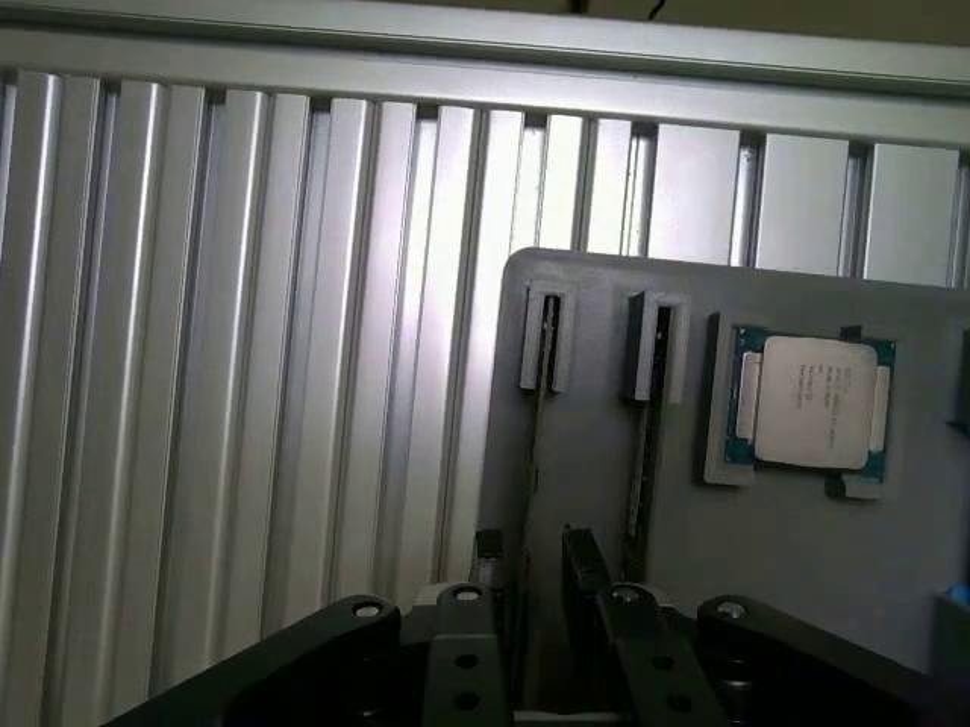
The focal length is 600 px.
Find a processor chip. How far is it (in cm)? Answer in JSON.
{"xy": [816, 393], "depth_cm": 19.5}
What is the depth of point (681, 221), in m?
0.214
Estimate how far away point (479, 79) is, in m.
0.217
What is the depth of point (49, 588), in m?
0.220
